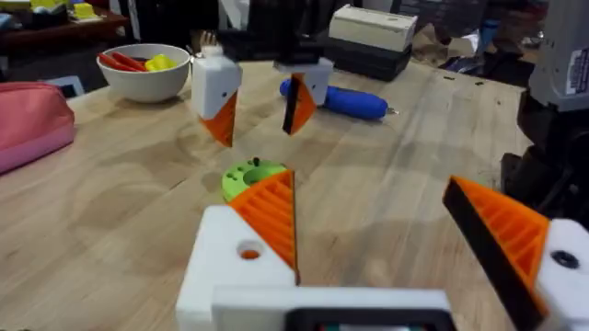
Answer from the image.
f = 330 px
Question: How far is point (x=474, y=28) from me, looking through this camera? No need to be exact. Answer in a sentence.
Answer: Point (x=474, y=28) is at a depth of 1419 millimetres.

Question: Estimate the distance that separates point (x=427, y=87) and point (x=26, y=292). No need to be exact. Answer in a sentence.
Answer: Point (x=427, y=87) and point (x=26, y=292) are 786 millimetres apart.

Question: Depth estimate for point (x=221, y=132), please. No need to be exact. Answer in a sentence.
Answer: Point (x=221, y=132) lies at roughly 387 millimetres from the camera.

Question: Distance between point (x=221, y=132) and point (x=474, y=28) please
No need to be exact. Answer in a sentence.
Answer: The distance from point (x=221, y=132) to point (x=474, y=28) is 1450 millimetres.

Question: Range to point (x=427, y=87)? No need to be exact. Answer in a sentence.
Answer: Measured from the camera, point (x=427, y=87) is 775 millimetres away.

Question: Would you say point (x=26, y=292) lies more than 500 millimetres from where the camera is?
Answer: nope

